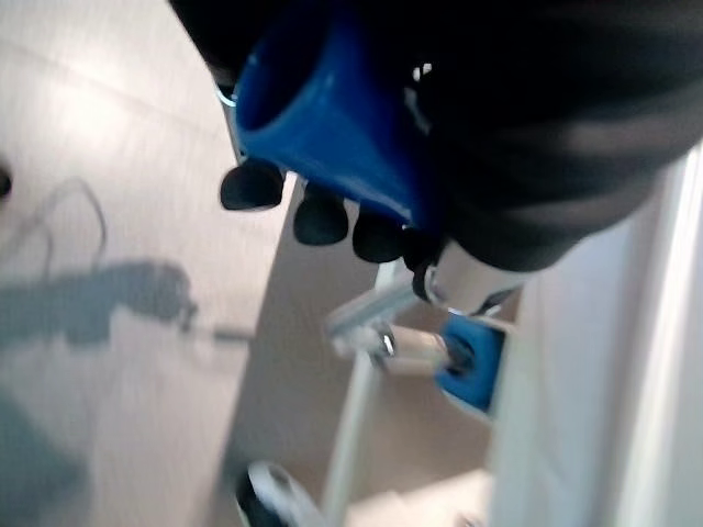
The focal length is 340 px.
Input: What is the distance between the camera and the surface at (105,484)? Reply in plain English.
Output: Its depth is about 0.425 meters.
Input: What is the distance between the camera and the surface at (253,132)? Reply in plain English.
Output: Its depth is about 0.061 meters.
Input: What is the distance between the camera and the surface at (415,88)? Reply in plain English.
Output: Its depth is about 0.061 meters.
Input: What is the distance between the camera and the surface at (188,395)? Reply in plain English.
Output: Its depth is about 0.473 meters.
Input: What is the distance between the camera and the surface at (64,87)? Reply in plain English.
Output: Its depth is about 0.366 meters.
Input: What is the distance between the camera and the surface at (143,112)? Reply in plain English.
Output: Its depth is about 0.403 meters.
